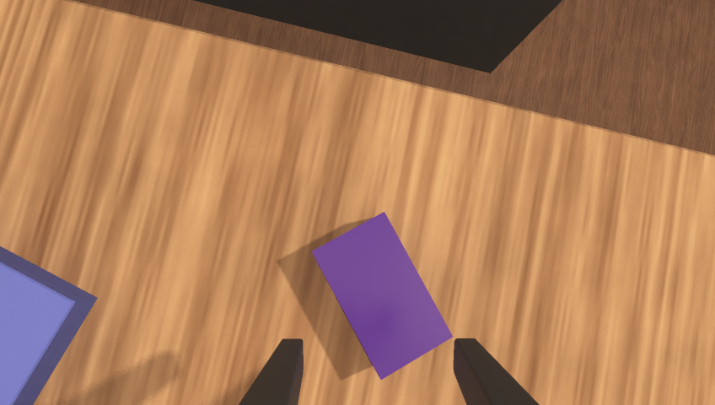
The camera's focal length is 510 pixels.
axial distance tip to the block at [382, 295]: 6.8 cm
axial distance tip to the surface at [481, 110]: 12.7 cm
axial distance tip to the surface at [133, 142]: 10.7 cm
